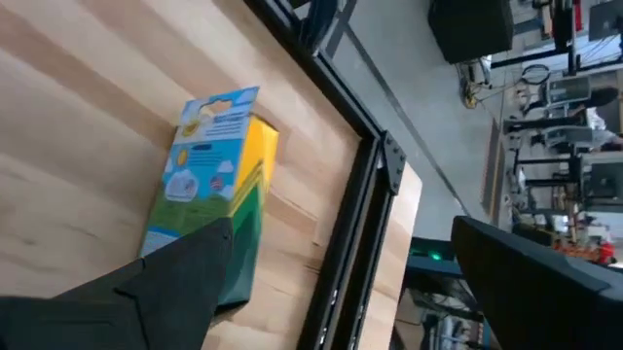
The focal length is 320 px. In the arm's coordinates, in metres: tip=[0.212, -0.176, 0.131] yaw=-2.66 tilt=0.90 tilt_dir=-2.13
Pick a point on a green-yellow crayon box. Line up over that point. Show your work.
Green-yellow crayon box: at (208, 185)
Where the gripper would land: (237, 218)
Offset right in the picture ≈ -0.005 m
Offset up in the picture ≈ 0.016 m
Picture right, in the arm's axes = (cos(yaw), sin(yaw)) = (cos(-2.66), sin(-2.66)) = (-0.886, -0.463)
Picture up, in the arm's axes = (-sin(yaw), cos(yaw)) = (0.463, -0.886)
Move = offset right × picture right + offset up × picture up = -0.005 × (-0.886, -0.463) + 0.016 × (0.463, -0.886) = (0.012, -0.012) m
Target = tip + move = (0.212, -0.176) + (0.012, -0.012) = (0.224, -0.188) m
Distance to move = √(0.012² + (-0.012)²) = 0.017 m
Lined up before the move (within 0.02 m)? 0.017 < 0.02, so yes
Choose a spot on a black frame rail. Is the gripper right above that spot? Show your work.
Black frame rail: at (341, 243)
Where the gripper would land: (237, 218)
Offset right in the picture ≈ 0.170 m
Offset up in the picture ≈ -0.040 m
Picture right, in the arm's axes = (cos(yaw), sin(yaw)) = (cos(-2.66), sin(-2.66)) = (-0.886, -0.463)
Picture up, in the arm's axes = (-sin(yaw), cos(yaw)) = (0.463, -0.886)
Move = offset right × picture right + offset up × picture up = 0.170 × (-0.886, -0.463) + (-0.040) × (0.463, -0.886) = (-0.169, -0.043) m
Target = tip + move = (0.212, -0.176) + (-0.169, -0.043) = (0.043, -0.219) m
Distance to move = √((-0.169)² + (-0.043)²) = 0.174 m
Lined up (within 0.02 m)? 0.174 ≥ 0.02, so no
